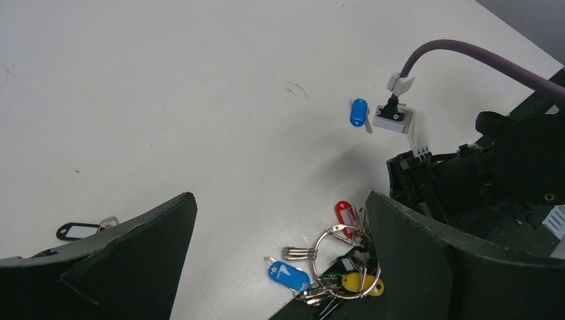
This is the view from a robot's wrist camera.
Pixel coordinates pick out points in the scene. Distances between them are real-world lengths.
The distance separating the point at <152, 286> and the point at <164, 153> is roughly 30.3 cm.
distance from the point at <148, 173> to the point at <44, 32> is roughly 30.3 cm
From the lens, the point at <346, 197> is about 38.0 cm away.
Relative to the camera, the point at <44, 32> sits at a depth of 43.9 cm.
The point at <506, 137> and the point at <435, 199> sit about 8.8 cm from each other.
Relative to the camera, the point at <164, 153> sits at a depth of 37.5 cm.
